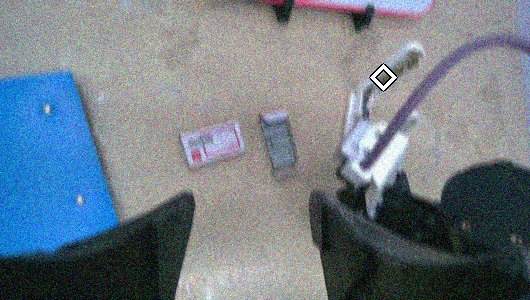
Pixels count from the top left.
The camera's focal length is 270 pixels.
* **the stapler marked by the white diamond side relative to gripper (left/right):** right
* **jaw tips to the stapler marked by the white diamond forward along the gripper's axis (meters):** 0.24
